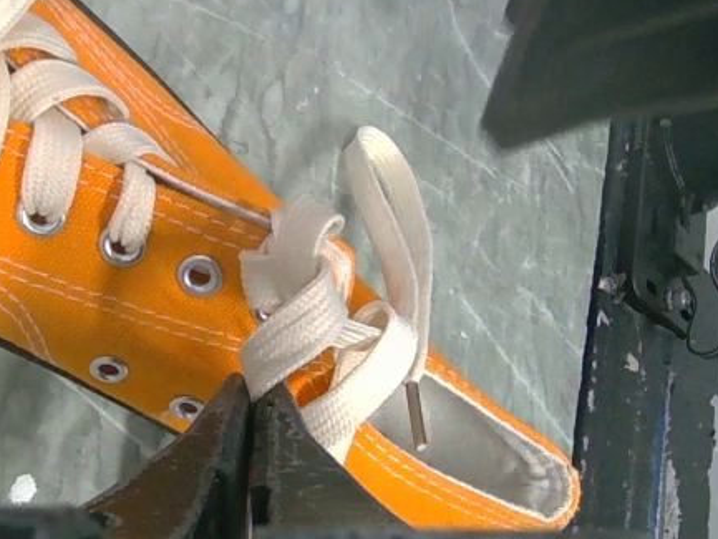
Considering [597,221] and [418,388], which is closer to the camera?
[418,388]

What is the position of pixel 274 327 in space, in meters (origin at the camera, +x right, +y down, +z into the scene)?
(-0.016, 0.011, 0.130)

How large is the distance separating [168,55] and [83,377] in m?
0.111

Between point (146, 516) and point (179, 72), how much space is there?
6.68 inches

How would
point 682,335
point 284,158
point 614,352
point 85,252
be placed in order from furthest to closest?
point 682,335
point 614,352
point 284,158
point 85,252

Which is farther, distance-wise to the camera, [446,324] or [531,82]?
[446,324]

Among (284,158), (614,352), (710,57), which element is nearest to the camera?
(710,57)

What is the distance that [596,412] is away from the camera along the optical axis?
338 millimetres

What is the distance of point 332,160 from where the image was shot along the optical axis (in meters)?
0.253

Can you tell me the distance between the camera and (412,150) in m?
0.282

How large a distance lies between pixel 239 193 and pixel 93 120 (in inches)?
1.71

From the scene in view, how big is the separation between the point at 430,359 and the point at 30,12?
12.4 cm

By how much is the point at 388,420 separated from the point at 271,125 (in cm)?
10.7

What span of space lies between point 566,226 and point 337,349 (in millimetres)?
224

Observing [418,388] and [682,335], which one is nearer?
[418,388]

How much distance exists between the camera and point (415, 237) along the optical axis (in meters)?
0.210

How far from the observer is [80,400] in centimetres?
18.0

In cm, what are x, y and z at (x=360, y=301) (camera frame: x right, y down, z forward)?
(0.0, 0.7, 16.5)

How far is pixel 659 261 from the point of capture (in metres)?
0.379

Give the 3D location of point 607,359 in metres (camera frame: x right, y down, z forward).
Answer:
(0.116, 0.043, 0.350)

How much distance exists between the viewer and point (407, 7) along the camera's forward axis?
0.294m

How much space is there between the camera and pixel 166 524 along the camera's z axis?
73 millimetres

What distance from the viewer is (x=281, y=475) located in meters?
0.091
